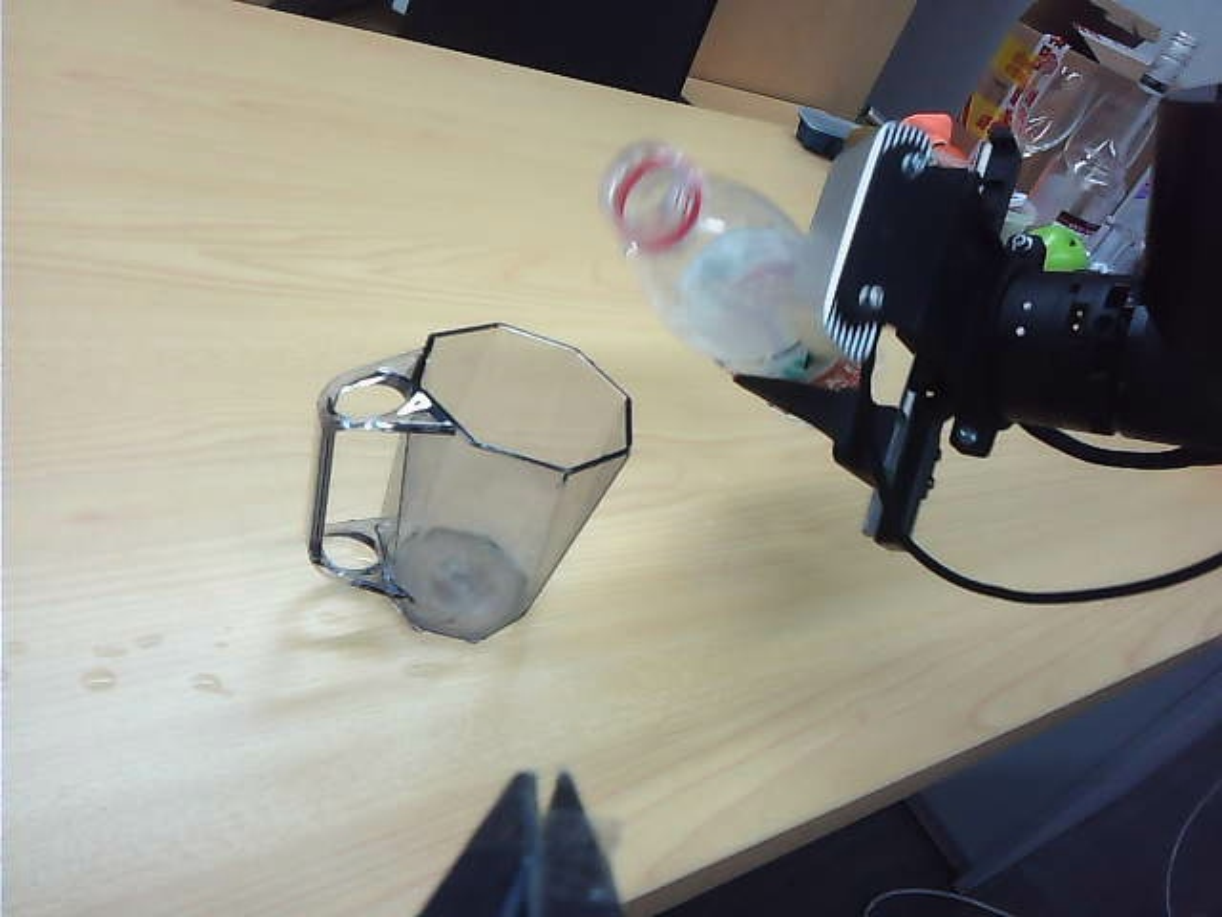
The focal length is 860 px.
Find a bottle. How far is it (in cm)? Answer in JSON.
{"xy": [1079, 190], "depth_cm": 110.2}
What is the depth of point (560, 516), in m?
0.302
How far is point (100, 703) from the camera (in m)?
0.273
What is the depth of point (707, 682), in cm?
37.4
